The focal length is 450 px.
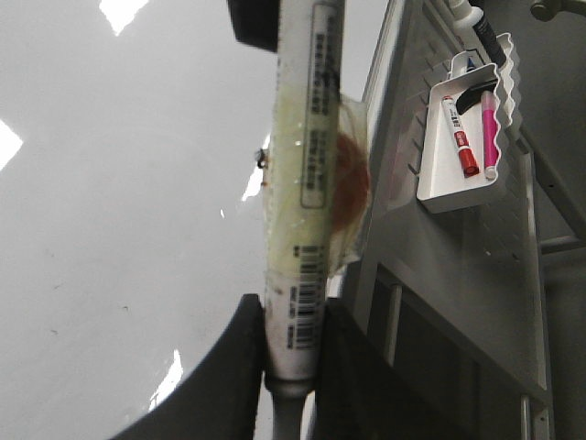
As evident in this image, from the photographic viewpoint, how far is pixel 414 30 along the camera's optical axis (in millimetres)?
614

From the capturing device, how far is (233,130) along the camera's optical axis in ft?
1.161

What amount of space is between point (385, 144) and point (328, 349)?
0.402 meters

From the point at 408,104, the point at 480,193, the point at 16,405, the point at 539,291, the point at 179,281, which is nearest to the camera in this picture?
the point at 16,405

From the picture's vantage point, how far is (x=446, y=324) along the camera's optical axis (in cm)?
44.7

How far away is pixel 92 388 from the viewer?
9.38 inches

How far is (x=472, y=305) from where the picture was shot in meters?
0.517

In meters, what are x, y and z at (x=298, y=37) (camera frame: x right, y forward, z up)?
(0.001, 0.099, 0.036)

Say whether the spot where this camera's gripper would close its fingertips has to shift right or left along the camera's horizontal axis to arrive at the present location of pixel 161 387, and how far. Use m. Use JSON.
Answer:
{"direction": "left", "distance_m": 0.071}

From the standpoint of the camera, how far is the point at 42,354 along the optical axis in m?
0.241

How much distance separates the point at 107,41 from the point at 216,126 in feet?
0.386

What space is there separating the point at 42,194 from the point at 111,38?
0.511ft

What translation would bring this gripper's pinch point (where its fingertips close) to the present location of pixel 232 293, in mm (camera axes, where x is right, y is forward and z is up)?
(-38, 167, -25)

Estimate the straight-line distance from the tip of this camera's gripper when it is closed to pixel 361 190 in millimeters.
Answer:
41

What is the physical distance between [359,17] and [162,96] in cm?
24.2

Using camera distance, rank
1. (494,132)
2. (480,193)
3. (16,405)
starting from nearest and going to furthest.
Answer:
(16,405)
(480,193)
(494,132)

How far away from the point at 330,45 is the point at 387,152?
1.262 feet

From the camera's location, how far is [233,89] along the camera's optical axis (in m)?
0.377

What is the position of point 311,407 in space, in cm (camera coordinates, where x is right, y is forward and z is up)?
(0.9, 23.5, -10.6)

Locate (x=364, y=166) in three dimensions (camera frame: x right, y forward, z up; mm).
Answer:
(19, 121, 9)

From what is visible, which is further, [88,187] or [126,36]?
[126,36]

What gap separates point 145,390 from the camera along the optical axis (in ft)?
0.798

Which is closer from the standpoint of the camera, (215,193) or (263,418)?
(263,418)

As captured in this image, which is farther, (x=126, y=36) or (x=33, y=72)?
(x=126, y=36)

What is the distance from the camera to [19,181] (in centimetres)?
29.0

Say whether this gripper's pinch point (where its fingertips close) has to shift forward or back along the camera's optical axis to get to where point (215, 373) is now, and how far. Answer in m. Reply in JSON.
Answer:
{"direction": "back", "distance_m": 0.039}

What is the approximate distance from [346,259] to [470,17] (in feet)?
1.890
